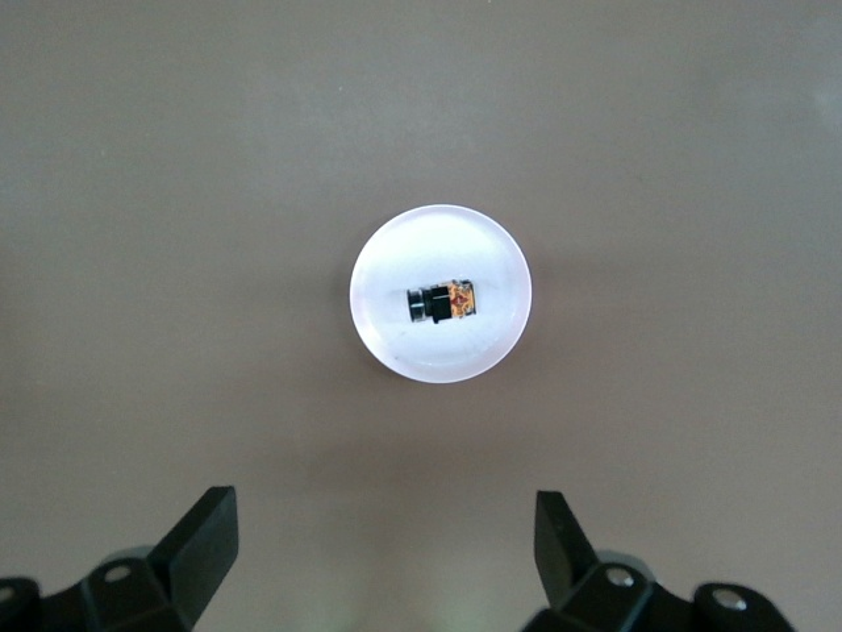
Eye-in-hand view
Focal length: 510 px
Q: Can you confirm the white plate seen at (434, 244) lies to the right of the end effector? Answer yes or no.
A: yes
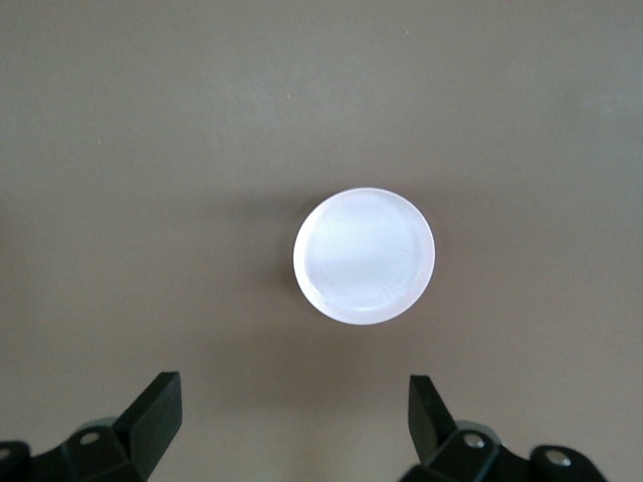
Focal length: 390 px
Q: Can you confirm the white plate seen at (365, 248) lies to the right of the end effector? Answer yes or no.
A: yes
